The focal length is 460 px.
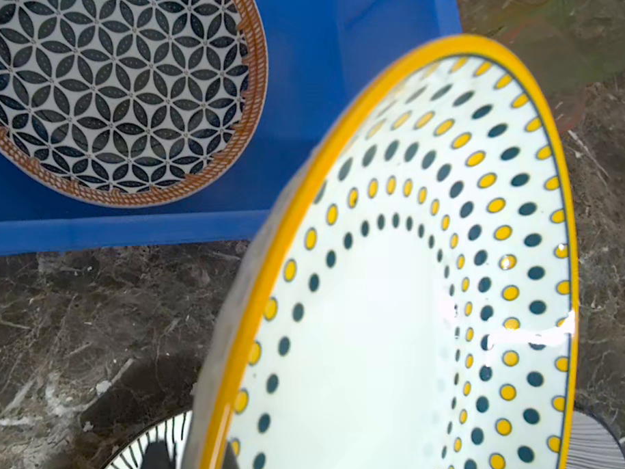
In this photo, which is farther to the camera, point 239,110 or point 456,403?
point 239,110

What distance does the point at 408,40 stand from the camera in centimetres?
35.3

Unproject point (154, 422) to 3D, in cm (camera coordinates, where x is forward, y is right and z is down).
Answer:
(28.8, -10.3, 11.4)

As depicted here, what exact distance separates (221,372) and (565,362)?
19.0 centimetres

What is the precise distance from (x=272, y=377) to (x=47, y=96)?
237 mm

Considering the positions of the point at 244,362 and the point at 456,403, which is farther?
the point at 456,403

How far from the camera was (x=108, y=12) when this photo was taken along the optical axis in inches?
11.24

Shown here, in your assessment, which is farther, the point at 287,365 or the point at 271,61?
the point at 271,61

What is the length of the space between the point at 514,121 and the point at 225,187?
20.2 centimetres

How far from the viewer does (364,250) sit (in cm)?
15.0

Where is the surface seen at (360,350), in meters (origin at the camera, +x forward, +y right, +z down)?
(0.157, 0.013, 0.034)

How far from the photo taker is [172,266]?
0.307 metres

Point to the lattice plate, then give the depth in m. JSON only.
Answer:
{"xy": [104, 46], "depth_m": 0.281}

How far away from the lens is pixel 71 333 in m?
0.264

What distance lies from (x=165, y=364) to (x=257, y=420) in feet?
0.662

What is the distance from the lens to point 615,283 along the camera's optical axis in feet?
1.872

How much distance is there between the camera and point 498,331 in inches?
8.74

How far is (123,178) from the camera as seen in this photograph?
10.60 inches
